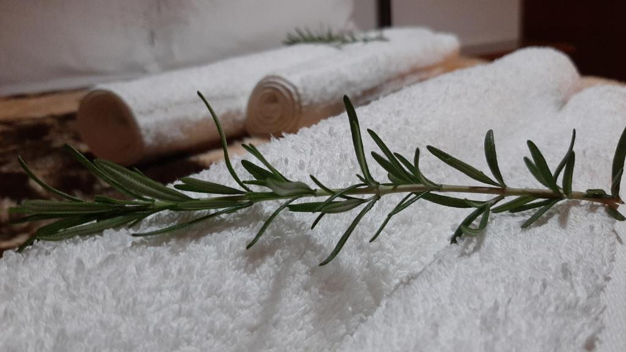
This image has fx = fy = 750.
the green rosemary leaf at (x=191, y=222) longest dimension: 30 mm
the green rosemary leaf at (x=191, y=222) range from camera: 184 mm
